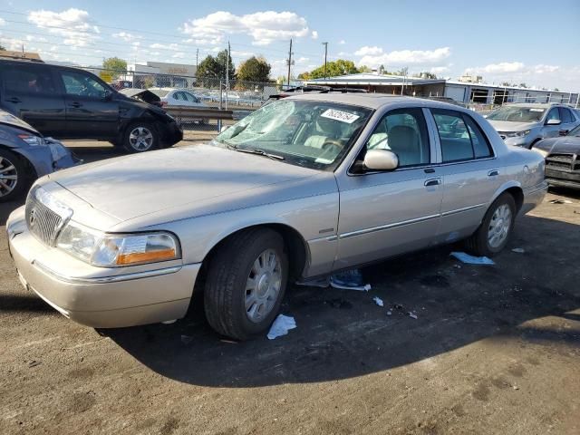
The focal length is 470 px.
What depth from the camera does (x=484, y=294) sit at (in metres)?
4.28

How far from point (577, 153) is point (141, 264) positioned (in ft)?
29.5

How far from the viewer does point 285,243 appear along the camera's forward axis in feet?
11.1

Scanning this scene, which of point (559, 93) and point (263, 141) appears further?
point (559, 93)

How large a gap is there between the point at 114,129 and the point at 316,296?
7.24 meters

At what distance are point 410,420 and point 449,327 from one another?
1.23m

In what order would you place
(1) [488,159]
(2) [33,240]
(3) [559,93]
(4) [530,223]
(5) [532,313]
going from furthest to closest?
1. (3) [559,93]
2. (4) [530,223]
3. (1) [488,159]
4. (5) [532,313]
5. (2) [33,240]

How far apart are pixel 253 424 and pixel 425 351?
54.9 inches

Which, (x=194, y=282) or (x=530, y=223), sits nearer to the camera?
(x=194, y=282)

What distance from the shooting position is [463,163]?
456 cm

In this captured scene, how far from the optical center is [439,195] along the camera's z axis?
13.8ft

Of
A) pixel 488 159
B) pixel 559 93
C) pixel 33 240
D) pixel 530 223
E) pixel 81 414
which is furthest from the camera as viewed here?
pixel 559 93

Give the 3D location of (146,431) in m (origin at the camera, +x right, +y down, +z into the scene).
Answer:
(-0.71, 1.07, 2.36)

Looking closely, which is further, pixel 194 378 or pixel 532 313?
pixel 532 313

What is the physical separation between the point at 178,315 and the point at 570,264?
177 inches

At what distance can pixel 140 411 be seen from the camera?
249 centimetres

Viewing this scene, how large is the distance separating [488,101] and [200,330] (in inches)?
1976

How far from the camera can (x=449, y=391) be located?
2.85m

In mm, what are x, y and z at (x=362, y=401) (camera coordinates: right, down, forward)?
(411, 1046, 2701)

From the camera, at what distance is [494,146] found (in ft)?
16.5

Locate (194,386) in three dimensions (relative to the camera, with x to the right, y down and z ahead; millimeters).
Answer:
(-551, 974, 2729)

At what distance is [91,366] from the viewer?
2842mm

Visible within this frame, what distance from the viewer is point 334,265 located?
3605 millimetres
